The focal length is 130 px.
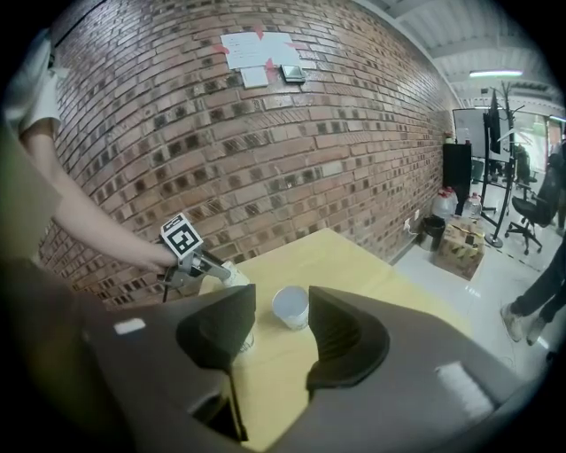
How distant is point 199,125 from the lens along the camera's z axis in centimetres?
33.8

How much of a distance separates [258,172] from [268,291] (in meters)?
0.402

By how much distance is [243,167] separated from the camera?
438 millimetres

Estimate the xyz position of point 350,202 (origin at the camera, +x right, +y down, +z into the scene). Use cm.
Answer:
(34.7, -12.1, 64.1)

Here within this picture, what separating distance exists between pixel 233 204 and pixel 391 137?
992mm

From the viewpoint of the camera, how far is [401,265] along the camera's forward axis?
3.382 feet

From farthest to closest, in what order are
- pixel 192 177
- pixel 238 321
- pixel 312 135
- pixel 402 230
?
pixel 402 230, pixel 312 135, pixel 192 177, pixel 238 321

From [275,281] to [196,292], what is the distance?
1.385 ft

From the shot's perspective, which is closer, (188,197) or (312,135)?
(188,197)

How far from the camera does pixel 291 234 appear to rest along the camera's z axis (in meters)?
0.591

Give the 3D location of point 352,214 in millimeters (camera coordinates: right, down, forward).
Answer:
(379, -60, 674)

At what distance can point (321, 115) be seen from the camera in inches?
17.57

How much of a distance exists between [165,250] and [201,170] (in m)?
0.295

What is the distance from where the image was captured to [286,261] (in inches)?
19.30

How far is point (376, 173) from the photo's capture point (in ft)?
2.093

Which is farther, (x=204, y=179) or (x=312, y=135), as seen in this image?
(x=312, y=135)

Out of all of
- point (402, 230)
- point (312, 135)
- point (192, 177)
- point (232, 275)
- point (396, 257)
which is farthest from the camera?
point (396, 257)

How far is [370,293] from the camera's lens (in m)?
0.278

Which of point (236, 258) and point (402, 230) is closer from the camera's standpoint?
point (236, 258)

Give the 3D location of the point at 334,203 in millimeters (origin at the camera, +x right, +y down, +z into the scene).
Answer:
(245, -109, 609)

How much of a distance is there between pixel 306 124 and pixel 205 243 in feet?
2.033

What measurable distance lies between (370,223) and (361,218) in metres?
0.107

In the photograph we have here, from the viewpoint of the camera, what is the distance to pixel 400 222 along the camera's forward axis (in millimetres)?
896
